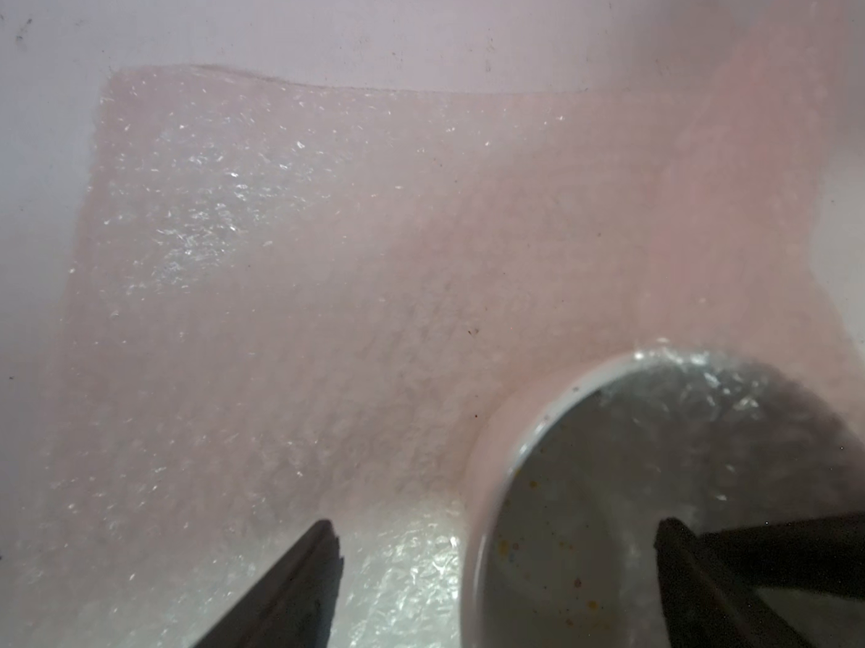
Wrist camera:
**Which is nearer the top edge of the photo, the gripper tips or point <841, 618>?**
the gripper tips

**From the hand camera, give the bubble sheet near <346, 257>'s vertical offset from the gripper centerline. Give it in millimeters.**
29 millimetres up

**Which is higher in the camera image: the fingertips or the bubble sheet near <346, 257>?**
the bubble sheet near <346, 257>

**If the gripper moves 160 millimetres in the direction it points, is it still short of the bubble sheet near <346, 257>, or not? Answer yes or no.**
no

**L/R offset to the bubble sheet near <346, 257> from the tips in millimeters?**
61 millimetres to the left

